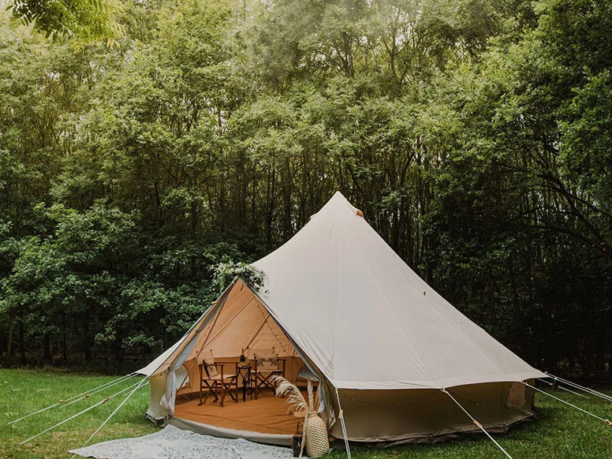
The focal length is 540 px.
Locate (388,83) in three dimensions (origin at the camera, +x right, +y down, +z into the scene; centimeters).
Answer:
(222, -393, 1407)

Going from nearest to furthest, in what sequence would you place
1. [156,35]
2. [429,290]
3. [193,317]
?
1. [429,290]
2. [193,317]
3. [156,35]

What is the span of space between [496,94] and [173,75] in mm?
7953

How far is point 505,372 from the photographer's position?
6263mm

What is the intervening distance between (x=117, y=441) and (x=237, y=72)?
10483mm

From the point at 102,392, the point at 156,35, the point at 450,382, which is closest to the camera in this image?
the point at 450,382

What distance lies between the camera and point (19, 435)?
6.67 m

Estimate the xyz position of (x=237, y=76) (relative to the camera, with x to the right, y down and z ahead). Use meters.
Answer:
(-1.83, -4.13, 14.21)

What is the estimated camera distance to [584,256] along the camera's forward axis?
447 inches

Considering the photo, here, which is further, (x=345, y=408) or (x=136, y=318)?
(x=136, y=318)

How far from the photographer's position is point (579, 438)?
598cm

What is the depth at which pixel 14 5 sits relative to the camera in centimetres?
392

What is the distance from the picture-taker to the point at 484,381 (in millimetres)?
5848

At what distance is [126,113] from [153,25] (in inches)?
199

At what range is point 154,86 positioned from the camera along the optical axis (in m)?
13.3

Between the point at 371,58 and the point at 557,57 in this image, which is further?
the point at 371,58

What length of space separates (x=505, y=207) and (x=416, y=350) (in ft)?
18.7

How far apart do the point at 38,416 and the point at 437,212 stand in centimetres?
775

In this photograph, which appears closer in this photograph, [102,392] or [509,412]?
[509,412]

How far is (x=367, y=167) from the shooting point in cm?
1269

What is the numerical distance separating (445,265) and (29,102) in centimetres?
1245

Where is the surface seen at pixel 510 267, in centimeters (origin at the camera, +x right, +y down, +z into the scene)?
(462, 84, 1201)

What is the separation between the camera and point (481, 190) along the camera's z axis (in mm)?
10207
